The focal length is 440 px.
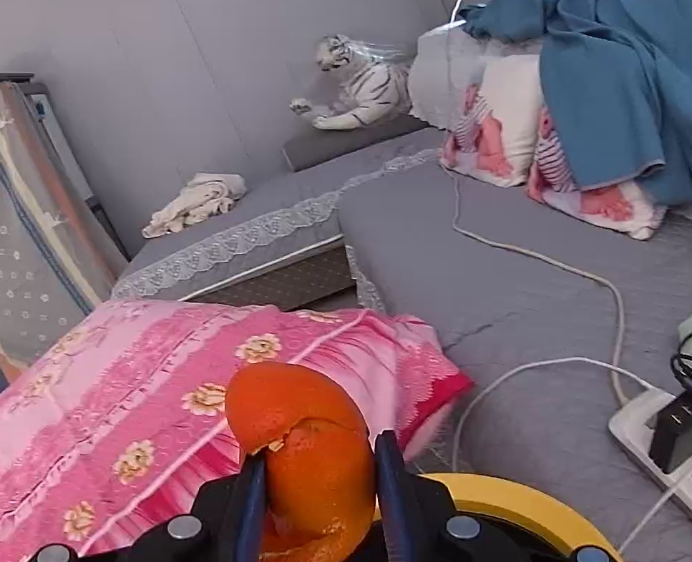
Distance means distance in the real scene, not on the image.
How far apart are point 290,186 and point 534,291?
4.624ft

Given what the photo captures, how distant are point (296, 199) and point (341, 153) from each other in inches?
24.11

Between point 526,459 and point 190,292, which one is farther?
point 190,292

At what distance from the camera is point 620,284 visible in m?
0.550

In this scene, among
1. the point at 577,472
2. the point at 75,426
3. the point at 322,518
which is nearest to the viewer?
the point at 322,518

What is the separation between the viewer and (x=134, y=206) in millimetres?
2318

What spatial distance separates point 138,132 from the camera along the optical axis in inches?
85.62

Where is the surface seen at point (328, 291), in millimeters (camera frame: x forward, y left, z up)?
(1628, 63, -38)

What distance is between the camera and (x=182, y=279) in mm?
1531

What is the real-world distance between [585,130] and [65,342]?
110.4 centimetres

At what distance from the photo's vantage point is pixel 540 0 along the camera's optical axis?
87.8cm

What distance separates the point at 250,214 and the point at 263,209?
0.066 metres

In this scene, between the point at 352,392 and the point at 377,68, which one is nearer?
the point at 352,392

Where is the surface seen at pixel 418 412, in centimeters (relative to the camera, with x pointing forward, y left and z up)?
(43.9, -7.6, -13.5)

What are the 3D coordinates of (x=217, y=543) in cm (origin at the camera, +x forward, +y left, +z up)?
(6.8, 2.3, -4.8)

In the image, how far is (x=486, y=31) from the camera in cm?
129.3

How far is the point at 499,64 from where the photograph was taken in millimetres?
1083

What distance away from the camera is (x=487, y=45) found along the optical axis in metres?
1.361

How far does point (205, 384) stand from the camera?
0.408 metres

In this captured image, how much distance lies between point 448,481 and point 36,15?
2.943 metres

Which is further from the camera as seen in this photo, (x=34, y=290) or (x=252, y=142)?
(x=252, y=142)

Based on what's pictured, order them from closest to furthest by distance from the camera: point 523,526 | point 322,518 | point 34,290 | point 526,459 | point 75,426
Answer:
point 322,518
point 523,526
point 526,459
point 75,426
point 34,290

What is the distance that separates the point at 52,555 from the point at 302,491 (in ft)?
0.192
